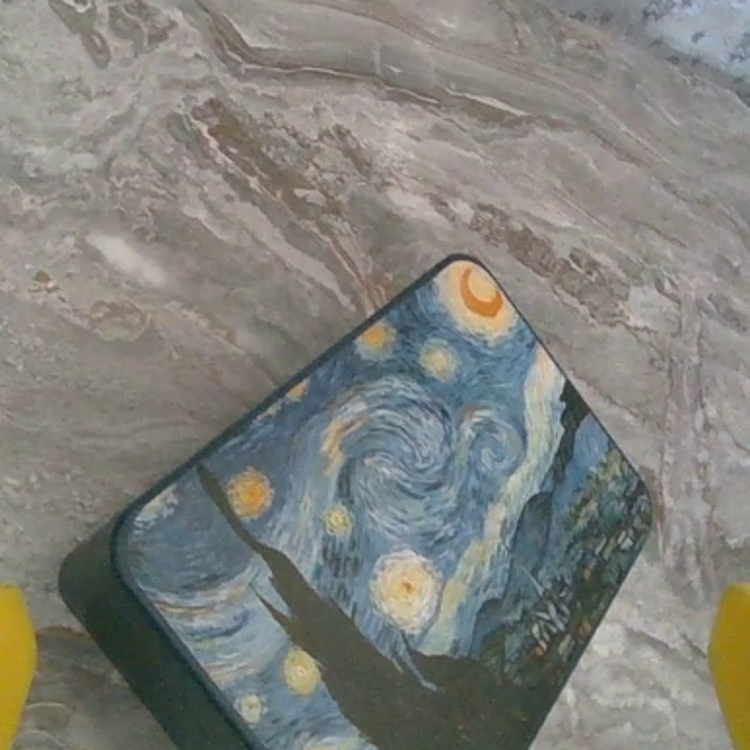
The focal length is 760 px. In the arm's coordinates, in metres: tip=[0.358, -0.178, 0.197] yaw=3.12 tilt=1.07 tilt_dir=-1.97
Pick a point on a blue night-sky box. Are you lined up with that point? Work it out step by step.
Blue night-sky box: at (399, 545)
Spot straight below the gripper: (27, 693)
Gap right in the picture ≈ 0.080 m
Gap up in the picture ≈ 0.040 m
Picture right, in the arm's axes = (cos(yaw), sin(yaw)) = (cos(3.12), sin(3.12)) = (-1.000, 0.022)
Picture up, in the arm's axes = (-sin(yaw), cos(yaw)) = (-0.022, -1.000)
Move = gap right * picture right + gap up * picture up = 0.080 * (-1.000, 0.022) + 0.040 * (-0.022, -1.000) = (-0.081, -0.038) m
Target = tip + move = (0.358, -0.178) + (-0.081, -0.038) = (0.277, -0.216) m
Length of the move = sqrt((-0.081)^2 + (-0.038)^2) = 0.089 m
Lined up (within 0.02 m)? 0.089 >= 0.02, so no
